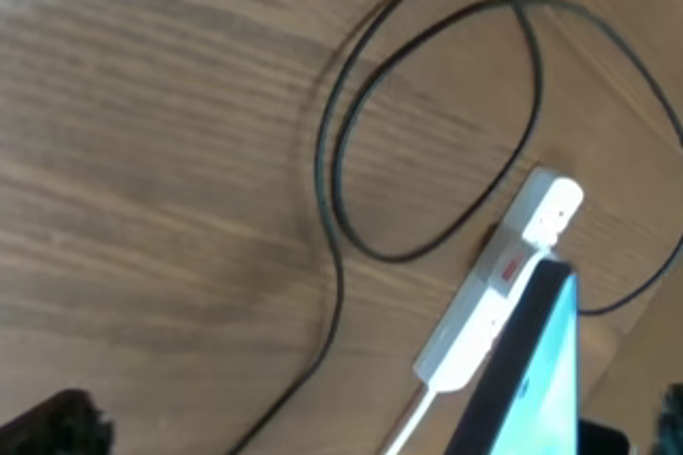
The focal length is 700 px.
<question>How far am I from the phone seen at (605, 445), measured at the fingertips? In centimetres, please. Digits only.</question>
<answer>22.1</answer>
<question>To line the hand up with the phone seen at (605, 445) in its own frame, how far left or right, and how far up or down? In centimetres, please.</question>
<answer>right by 8.9; down by 14.9</answer>
